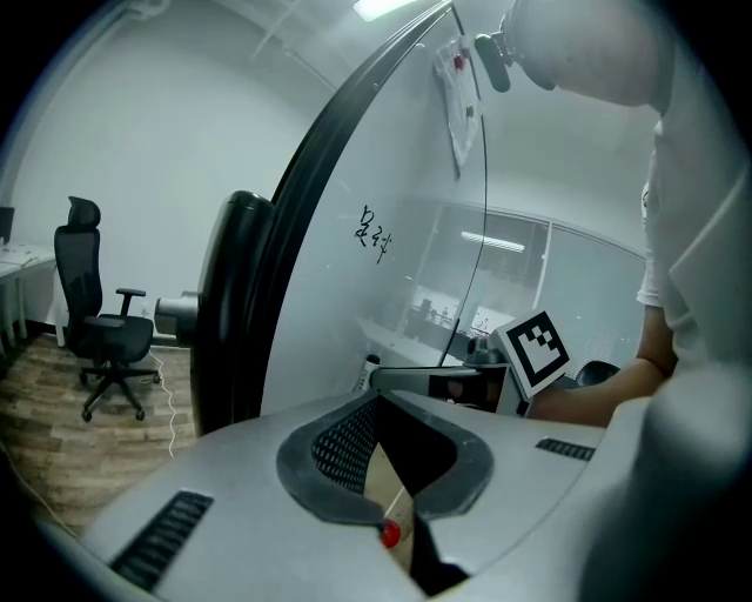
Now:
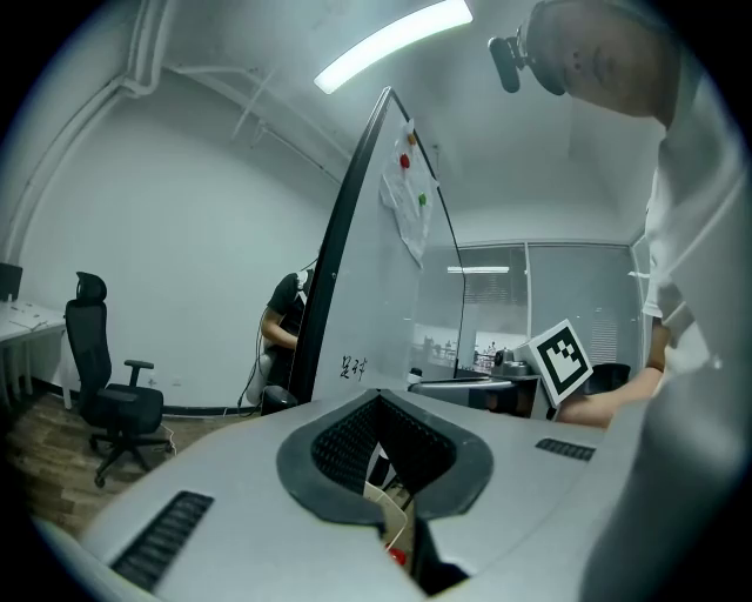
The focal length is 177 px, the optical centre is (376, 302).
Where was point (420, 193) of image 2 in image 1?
[468, 104]
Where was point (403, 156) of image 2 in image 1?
[457, 57]
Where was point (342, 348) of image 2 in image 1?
[363, 190]
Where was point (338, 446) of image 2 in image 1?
on the gripper
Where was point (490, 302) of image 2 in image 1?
[500, 274]
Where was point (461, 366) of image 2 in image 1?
[456, 331]
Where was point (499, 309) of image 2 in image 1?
[508, 284]
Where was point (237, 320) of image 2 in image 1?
hidden
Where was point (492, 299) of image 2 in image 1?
[503, 271]
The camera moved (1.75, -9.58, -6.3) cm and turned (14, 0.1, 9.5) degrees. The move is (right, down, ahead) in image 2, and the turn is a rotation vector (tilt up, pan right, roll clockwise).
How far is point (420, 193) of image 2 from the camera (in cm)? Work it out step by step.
In image 1: (468, 104)
Lens distortion: too large to triangulate
Estimated depth ≈ 36.5 cm
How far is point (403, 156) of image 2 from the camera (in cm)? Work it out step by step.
In image 1: (457, 57)
Lens distortion: too large to triangulate
Estimated depth ≈ 28.2 cm
